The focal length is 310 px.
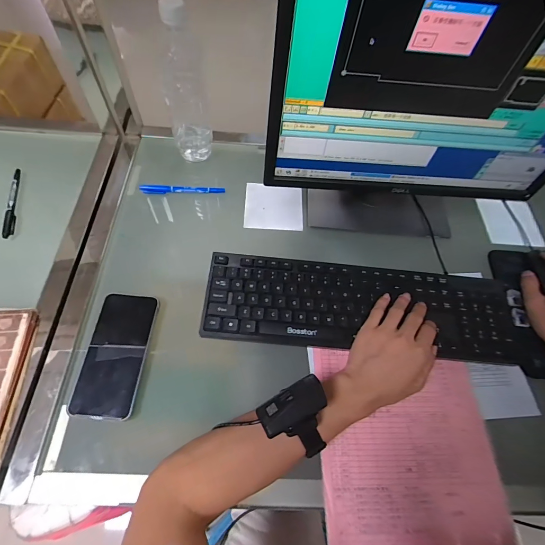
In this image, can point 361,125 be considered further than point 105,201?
No

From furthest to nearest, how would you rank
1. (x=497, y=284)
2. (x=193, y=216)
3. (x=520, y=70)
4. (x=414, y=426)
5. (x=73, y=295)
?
(x=193, y=216), (x=497, y=284), (x=73, y=295), (x=414, y=426), (x=520, y=70)

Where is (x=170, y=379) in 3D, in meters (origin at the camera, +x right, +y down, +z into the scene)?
(-0.168, 0.176, 0.508)

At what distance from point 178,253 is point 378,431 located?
1.958ft

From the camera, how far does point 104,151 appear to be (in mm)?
561

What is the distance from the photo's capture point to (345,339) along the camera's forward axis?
1.369 ft

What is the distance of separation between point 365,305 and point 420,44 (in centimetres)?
29.7

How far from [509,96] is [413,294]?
0.830 feet

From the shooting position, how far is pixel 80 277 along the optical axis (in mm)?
447

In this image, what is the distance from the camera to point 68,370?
388 mm

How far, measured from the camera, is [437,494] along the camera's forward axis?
35.8cm

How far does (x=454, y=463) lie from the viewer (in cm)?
37.4

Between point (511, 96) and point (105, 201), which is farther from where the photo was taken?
point (105, 201)

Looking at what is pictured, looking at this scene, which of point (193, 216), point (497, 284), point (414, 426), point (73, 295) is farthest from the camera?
point (193, 216)

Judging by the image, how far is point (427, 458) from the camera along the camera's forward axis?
37.4 centimetres

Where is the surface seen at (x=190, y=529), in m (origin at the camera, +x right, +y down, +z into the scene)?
(-0.070, 0.220, 0.263)

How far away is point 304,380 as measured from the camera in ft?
1.051

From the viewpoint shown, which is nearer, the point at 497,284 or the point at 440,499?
the point at 440,499

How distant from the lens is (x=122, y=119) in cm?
60.7

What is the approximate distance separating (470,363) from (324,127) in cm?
37.0

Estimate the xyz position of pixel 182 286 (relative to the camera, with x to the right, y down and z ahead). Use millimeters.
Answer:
(-234, 36, 805)

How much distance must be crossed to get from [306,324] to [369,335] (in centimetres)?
8.1

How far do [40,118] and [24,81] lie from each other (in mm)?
144
